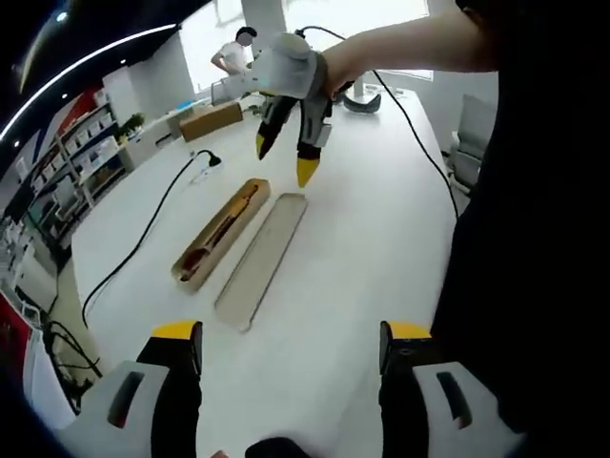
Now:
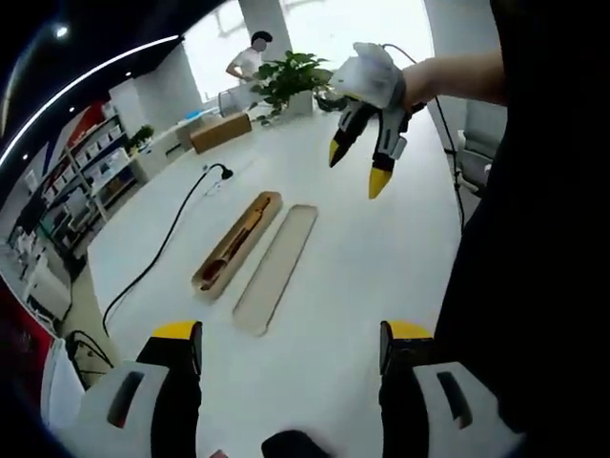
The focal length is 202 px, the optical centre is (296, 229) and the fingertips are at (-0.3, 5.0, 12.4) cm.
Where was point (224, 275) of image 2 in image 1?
[206, 264]
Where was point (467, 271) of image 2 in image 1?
[462, 270]
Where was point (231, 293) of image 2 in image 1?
[213, 284]
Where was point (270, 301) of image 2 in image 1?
[255, 294]
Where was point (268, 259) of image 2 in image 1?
[254, 248]
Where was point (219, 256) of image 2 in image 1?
[202, 244]
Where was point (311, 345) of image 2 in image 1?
[298, 344]
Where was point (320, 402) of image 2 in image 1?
[309, 405]
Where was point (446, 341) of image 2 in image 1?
[444, 340]
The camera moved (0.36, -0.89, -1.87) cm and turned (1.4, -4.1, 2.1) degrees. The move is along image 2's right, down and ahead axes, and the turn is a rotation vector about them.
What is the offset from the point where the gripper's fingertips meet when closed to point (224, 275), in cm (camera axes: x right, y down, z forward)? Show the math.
Match in image 1: (206, 264)
Lens distortion: small
Corrected for the turn = (206, 264) rotated by (-1.4, 4.1, -2.1) degrees = (224, 271)
Parallax in y = 271 - 275 = -4 px, too small to triangulate
Depth by eye ≈ 29.8 cm
Right of the camera ≈ -11.4 cm
Down from the camera ≈ 7.1 cm
From the fingertips = (right, down, depth) - fingertips = (-11.4, 7.1, 29.8) - (-0.3, 5.0, 12.4) = (-11.1, 2.1, 17.4) cm
Between the fingers? no
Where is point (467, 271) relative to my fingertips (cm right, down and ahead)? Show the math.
Match in image 1: (462, 270)
Lens distortion: significant, but it mostly cancels in the depth
Corrected for the turn = (462, 270) rotated by (-1.4, 4.1, -2.1) degrees = (490, 271)
Parallax in x = 490 - 467 = 23 px
Pixels from centre = 490 - 296 = 194 px
Depth = (focal length × move right - pixels from centre × move ahead) / parallax = (202 × 0.36 - 194 × (-1.87)) / 23 = (72.72 - (-362.78)) / 23 = 435.5 / 23 = 18.9 cm
Right of the camera ≈ 22.3 cm
Down from the camera ≈ 5.5 cm
From the fingertips = (right, down, depth) - fingertips = (22.3, 5.5, 18.9) - (-0.3, 5.0, 12.4) = (22.6, 0.5, 6.5) cm
Between the fingers? no
